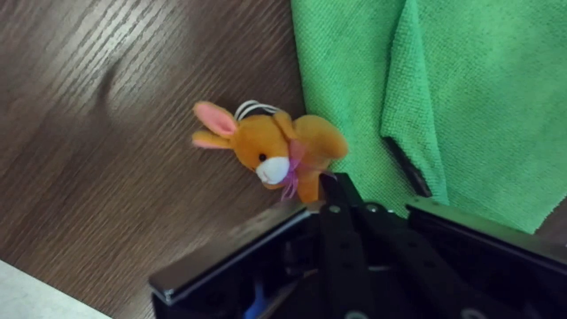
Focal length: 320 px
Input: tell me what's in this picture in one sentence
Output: a small orange-brown stuffed animal with pink ears lies on a dark wood surface beside a green cloth, with a black gripper at the bottom.
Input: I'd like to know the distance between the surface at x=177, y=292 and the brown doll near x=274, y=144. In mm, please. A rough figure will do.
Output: Approx. 102 millimetres.
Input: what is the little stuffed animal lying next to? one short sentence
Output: it's lying next to the green cloth.
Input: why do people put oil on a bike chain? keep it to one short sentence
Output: oil cuts friction and helps keep the chain from rusting.
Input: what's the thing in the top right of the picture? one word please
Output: cloth
